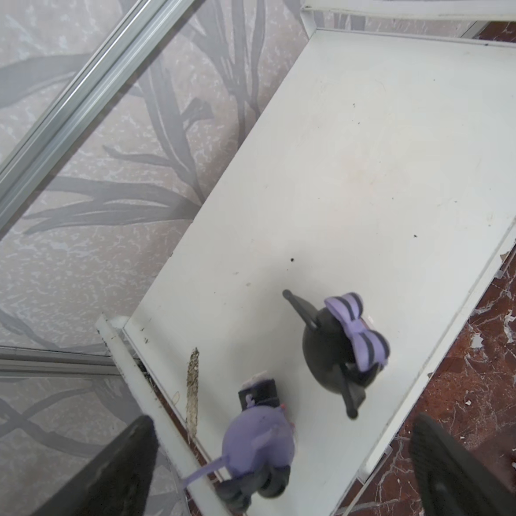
How much does the wrist need to advance for the fingertips to be even with the black-and-purple figurine seen at 256,455, in inches? Format: JSON Answer: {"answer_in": 0.7}
Would the tool's pointing direction hit within 0.9 inches of the black-and-purple figurine seen at 256,455? Format: JSON Answer: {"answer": false}
